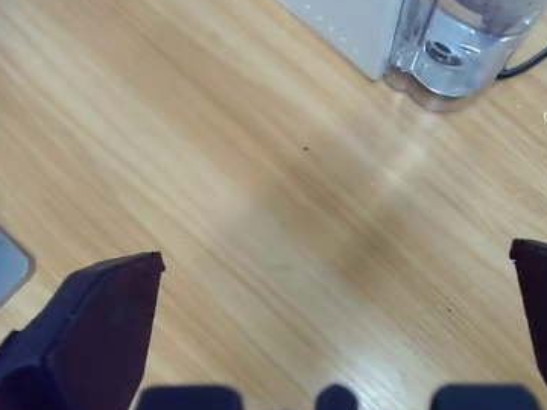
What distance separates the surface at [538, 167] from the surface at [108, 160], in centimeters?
32.3 cm.
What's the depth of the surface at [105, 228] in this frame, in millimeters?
348 mm.
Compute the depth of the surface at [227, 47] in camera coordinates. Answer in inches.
15.0 in.
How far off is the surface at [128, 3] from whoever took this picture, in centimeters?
39.7 cm.
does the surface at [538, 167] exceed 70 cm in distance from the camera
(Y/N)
N.
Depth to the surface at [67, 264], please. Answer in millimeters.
343 mm.
